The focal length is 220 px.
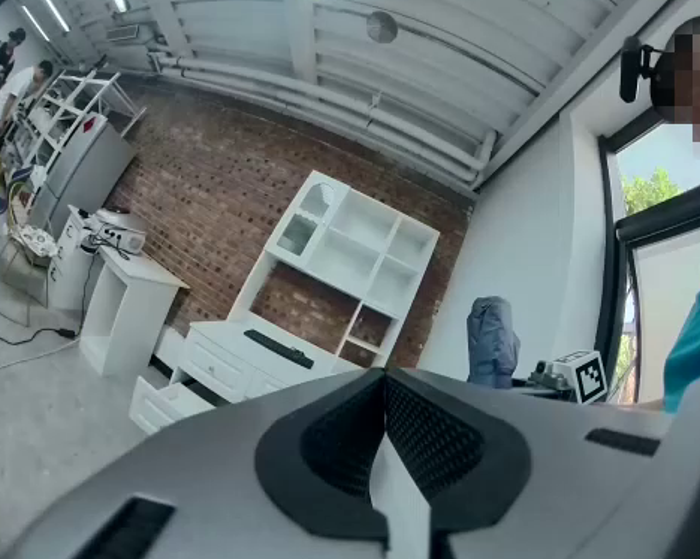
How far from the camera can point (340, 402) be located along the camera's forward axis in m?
0.07

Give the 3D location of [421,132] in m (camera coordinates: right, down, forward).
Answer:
(0.502, -1.096, 1.420)

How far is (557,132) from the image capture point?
879 millimetres

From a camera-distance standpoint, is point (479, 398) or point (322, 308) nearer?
point (479, 398)

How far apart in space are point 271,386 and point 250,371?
0.380 ft

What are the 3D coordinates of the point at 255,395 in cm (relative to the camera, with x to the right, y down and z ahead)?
(-44.0, 52.7, 96.2)

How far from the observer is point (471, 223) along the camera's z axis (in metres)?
1.77

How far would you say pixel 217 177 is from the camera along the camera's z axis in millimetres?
1804

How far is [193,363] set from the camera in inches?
38.50

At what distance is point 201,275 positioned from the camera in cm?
169.0

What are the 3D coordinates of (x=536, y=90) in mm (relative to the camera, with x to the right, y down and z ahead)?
(1216, -1283, 910)

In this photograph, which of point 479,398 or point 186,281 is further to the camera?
point 186,281

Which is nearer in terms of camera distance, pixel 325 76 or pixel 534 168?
pixel 534 168

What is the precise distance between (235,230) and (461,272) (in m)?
1.81

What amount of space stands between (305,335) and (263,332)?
0.973 ft

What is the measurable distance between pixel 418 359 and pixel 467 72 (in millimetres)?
2189

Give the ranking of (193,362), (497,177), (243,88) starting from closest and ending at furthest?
(193,362) < (497,177) < (243,88)

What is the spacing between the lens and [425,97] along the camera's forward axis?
1480mm

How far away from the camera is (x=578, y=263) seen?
0.60 metres

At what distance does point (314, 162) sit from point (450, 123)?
4.121 feet

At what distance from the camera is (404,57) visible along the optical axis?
3.982 feet

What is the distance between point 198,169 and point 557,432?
8.330 ft

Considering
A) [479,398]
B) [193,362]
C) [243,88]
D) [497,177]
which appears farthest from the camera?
[243,88]
